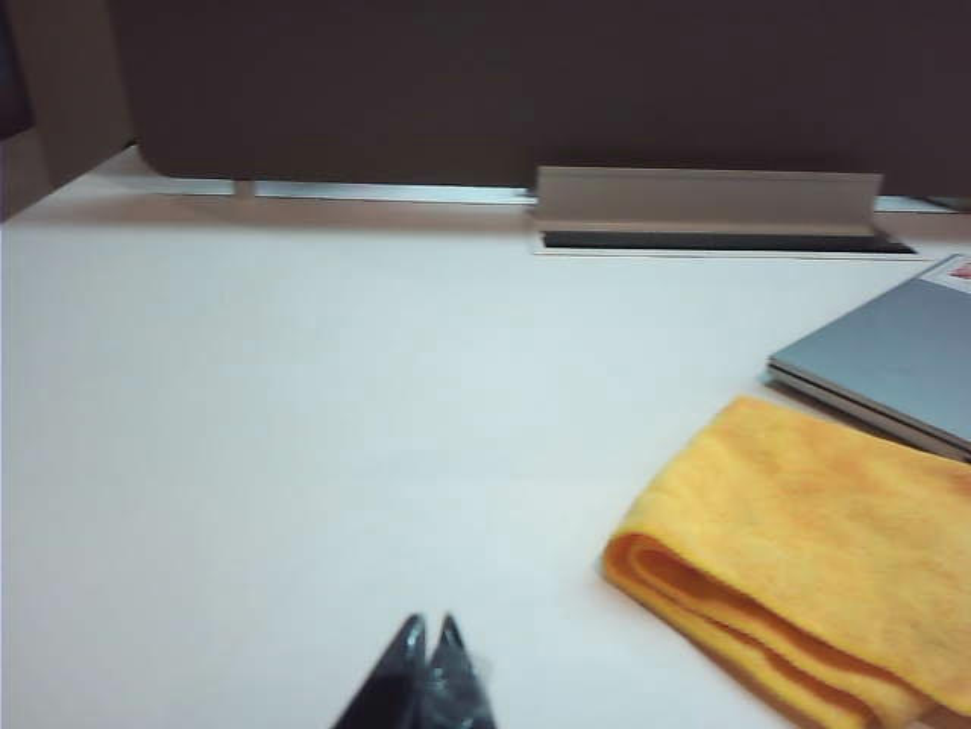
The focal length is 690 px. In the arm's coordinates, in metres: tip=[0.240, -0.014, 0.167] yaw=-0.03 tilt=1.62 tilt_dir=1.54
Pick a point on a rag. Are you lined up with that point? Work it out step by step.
Rag: at (820, 555)
Spot straight below the gripper: below the image
Gap right in the image ≈ 0.151 m
Gap up in the image ≈ 0.170 m
Image right, in the arm's axes = (cos(yaw), sin(yaw)) = (cos(-0.03), sin(-0.03)) = (1.000, -0.030)
Image up, in the arm's axes = (-sin(yaw), cos(yaw)) = (0.030, 1.000)
Move = gap right · image right + gap up · image up = 0.151 · (1.000, -0.030) + 0.170 · (0.030, 1.000) = (0.156, 0.165) m
Target = tip + move = (0.240, -0.014) + (0.156, 0.165) = (0.396, 0.151) m
Distance to move = √(0.156² + 0.165²) = 0.227 m
Lined up (within 0.02 m)? 0.227 ≥ 0.02, so no
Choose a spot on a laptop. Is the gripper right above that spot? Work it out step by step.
Laptop: at (895, 357)
Spot straight below the gripper: below the image
Gap right in the image ≈ 0.266 m
Gap up in the image ≈ 0.340 m
Image right, in the arm's axes = (cos(yaw), sin(yaw)) = (cos(-0.03), sin(-0.03)) = (1.000, -0.030)
Image up, in the arm's axes = (-sin(yaw), cos(yaw)) = (0.030, 1.000)
Move = gap right · image right + gap up · image up = 0.266 · (1.000, -0.030) + 0.340 · (0.030, 1.000) = (0.276, 0.332) m
Target = tip + move = (0.240, -0.014) + (0.276, 0.332) = (0.516, 0.318) m
Distance to move = √(0.276² + 0.332²) = 0.432 m
Lined up (within 0.02 m)? 0.432 ≥ 0.02, so no
